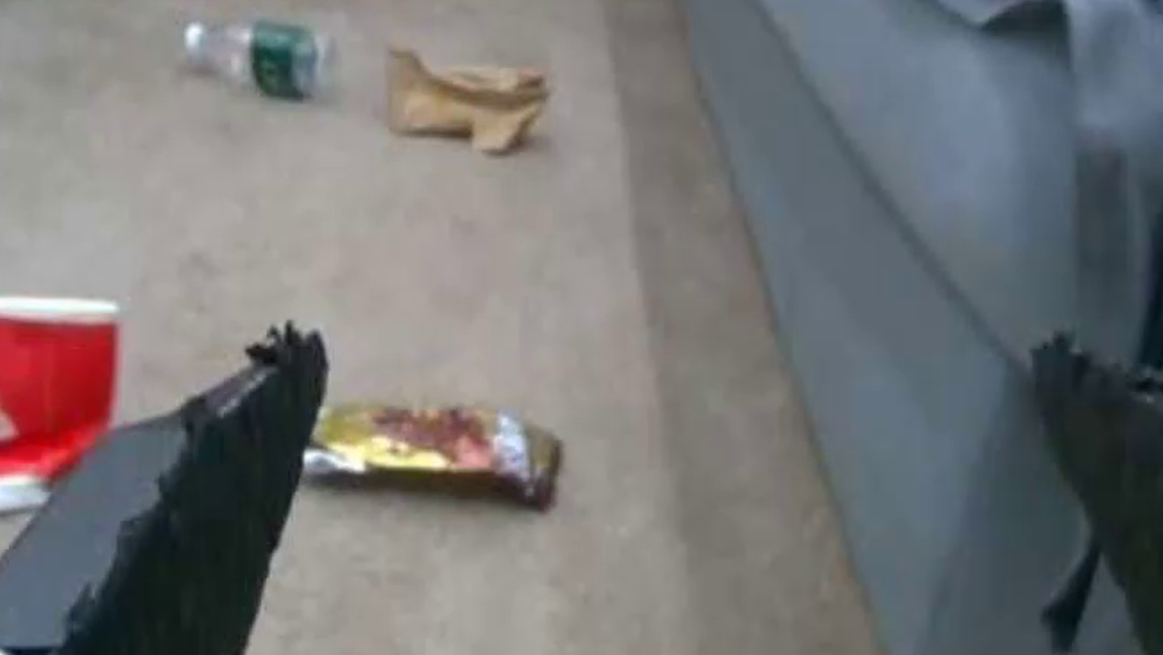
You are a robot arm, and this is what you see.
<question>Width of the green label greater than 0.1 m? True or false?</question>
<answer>false</answer>
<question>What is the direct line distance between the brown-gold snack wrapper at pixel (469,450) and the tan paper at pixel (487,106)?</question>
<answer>0.516 m</answer>
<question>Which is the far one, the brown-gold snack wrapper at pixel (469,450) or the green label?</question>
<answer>the green label</answer>
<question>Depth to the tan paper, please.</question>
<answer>1.003 m</answer>
